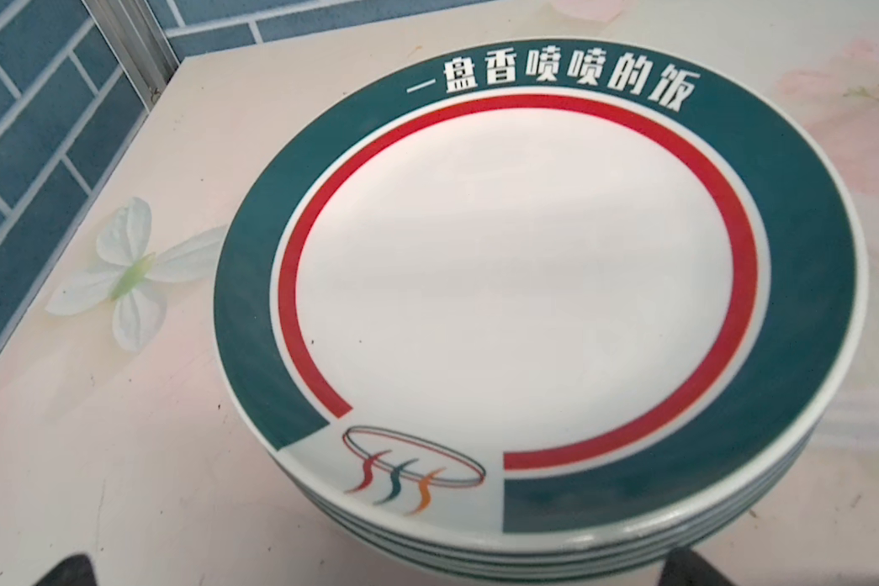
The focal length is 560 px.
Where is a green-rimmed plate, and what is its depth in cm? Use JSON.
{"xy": [542, 270], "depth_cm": 20.7}
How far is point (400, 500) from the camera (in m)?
0.14
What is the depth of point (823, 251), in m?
0.16
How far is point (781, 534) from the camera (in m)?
0.16
